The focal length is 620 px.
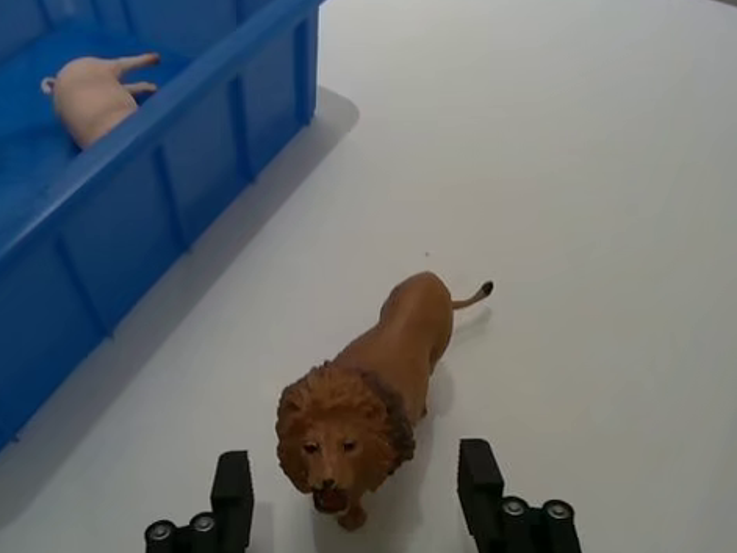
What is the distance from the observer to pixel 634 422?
21.3 centimetres

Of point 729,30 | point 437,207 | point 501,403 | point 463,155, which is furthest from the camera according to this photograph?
point 729,30

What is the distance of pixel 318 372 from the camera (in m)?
0.14

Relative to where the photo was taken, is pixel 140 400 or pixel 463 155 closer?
pixel 140 400

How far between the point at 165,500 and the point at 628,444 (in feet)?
0.50

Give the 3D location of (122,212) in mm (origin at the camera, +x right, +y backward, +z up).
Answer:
(-80, -198, 21)

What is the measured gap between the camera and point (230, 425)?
201 millimetres

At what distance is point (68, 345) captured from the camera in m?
0.20

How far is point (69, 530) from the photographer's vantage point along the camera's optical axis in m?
0.17

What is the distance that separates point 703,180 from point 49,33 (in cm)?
34.1

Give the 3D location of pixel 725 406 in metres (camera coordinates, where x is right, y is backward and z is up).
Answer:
(0.125, -0.219, -0.046)

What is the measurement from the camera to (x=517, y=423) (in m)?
0.21

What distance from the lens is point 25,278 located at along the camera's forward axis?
167 millimetres

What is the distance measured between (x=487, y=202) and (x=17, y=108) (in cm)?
22.8

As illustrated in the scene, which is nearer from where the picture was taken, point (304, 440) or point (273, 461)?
point (304, 440)

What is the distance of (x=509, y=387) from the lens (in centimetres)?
21.8

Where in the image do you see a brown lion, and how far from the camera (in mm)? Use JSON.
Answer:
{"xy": [377, 381], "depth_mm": 142}

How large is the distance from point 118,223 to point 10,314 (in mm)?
45
